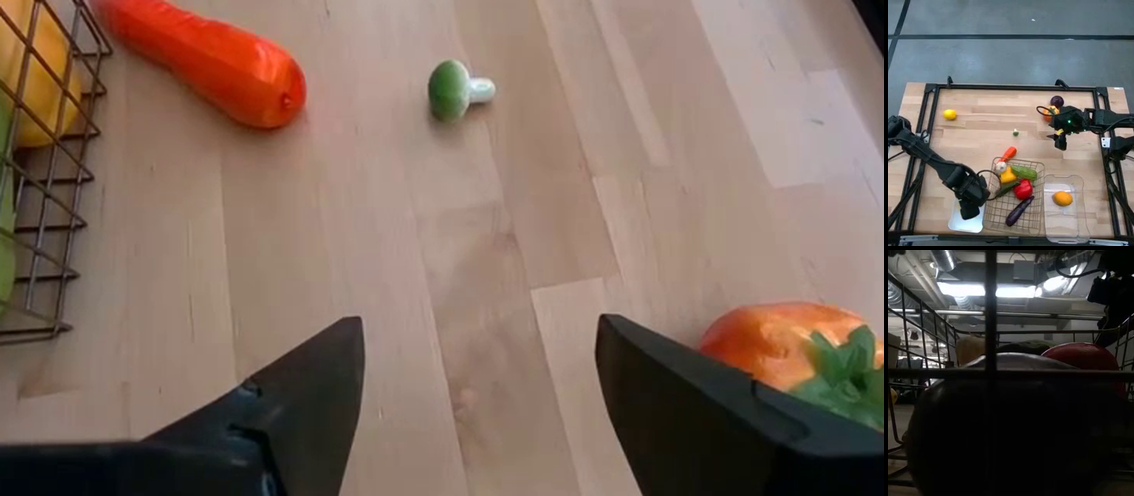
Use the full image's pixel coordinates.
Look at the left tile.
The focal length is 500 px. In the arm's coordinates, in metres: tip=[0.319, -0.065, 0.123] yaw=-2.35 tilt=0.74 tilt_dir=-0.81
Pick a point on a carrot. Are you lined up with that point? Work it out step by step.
Carrot: pixel (198, 55)
Where the gripper would land if lowered vertically: (443, 406)
Gap right in the image ≈ -0.125 m
Gap up in the image ≈ 0.168 m
Image right, in the arm's axes = (cos(yaw), sin(yaw)) = (cos(-2.35), sin(-2.35)) = (-0.703, -0.711)
Image up, in the arm's axes = (-sin(yaw), cos(yaw)) = (0.711, -0.703)
Move = gap right × image right + gap up × image up = -0.125 × (-0.703, -0.711) + 0.168 × (0.711, -0.703) = (0.207, -0.029) m
Target = tip + move = (0.319, -0.065) + (0.207, -0.029) = (0.526, -0.094) m
Length of the move = √(0.207² + (-0.029)²) = 0.209 m
Lined up (within 0.02 m)? 0.209 ≥ 0.02, so no
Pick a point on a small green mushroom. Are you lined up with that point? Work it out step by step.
Small green mushroom: pixel (456, 90)
Where the gripper would land if lowered vertically: (443, 406)
Gap right in the image ≈ 0.007 m
Gap up in the image ≈ 0.153 m
Image right, in the arm's axes = (cos(yaw), sin(yaw)) = (cos(-2.35), sin(-2.35)) = (-0.703, -0.711)
Image up, in the arm's axes = (-sin(yaw), cos(yaw)) = (0.711, -0.703)
Move = gap right × image right + gap up × image up = 0.007 × (-0.703, -0.711) + 0.153 × (0.711, -0.703) = (0.104, -0.113) m
Target = tip + move = (0.319, -0.065) + (0.104, -0.113) = (0.423, -0.178) m
Length of the move = √(0.104² + (-0.113)²) = 0.154 m
Lined up (within 0.02 m)? 0.154 ≥ 0.02, so no
